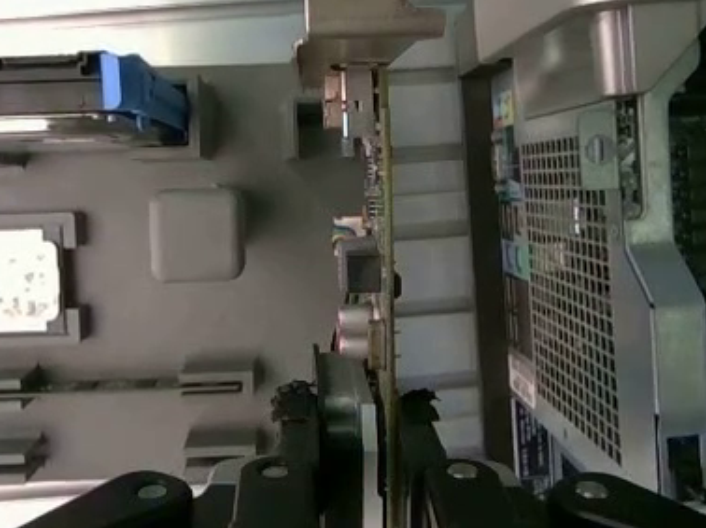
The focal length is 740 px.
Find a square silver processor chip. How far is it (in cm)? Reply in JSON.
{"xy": [14, 275], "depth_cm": 35.5}
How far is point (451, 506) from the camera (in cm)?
9.6
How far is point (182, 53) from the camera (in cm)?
37.3
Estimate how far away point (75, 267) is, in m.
0.371
